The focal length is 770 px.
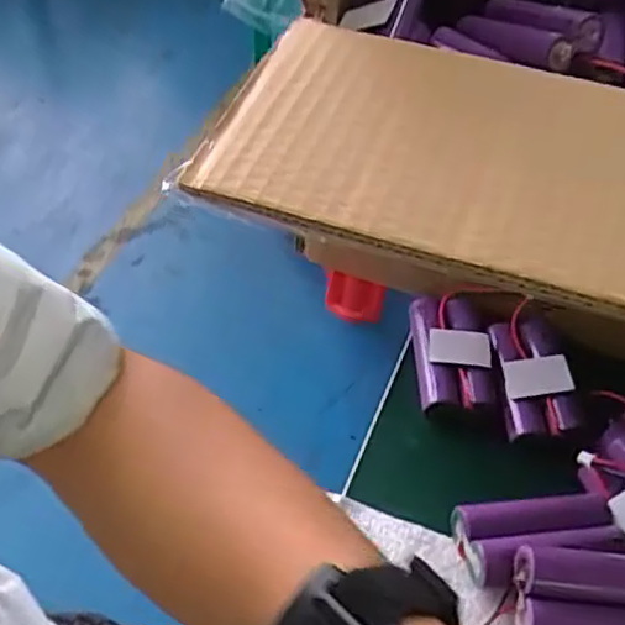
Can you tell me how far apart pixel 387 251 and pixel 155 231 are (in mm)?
1221

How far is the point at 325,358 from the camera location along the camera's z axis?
1404mm

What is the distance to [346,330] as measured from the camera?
1.367 meters

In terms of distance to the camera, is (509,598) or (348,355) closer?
(509,598)

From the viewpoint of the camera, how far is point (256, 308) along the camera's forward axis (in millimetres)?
1427

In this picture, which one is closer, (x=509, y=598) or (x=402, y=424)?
(x=509, y=598)

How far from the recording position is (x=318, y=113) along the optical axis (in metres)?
0.290

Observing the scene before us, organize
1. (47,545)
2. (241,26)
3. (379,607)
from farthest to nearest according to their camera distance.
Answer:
1. (241,26)
2. (47,545)
3. (379,607)

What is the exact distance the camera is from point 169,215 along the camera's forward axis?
54.79 inches

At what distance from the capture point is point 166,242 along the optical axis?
1424 mm

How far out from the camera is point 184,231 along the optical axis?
4.551 ft

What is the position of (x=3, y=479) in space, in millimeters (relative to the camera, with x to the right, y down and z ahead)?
(-266, 144, 682)

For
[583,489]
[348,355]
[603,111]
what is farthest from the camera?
[348,355]

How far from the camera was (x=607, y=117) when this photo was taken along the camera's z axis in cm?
26.6

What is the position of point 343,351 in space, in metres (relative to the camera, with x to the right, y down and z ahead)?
(0.057, 0.068, 1.381)

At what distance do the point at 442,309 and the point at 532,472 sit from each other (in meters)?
0.097

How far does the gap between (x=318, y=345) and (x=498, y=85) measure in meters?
1.132

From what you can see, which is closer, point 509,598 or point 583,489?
point 509,598

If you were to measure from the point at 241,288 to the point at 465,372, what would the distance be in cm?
106.6

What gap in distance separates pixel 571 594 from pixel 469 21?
0.256 metres

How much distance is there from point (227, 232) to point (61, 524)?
29.37 inches

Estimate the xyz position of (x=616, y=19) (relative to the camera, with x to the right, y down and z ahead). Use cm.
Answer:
(15.6, -15.1, 38.3)

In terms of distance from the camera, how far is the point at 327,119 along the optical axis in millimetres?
289
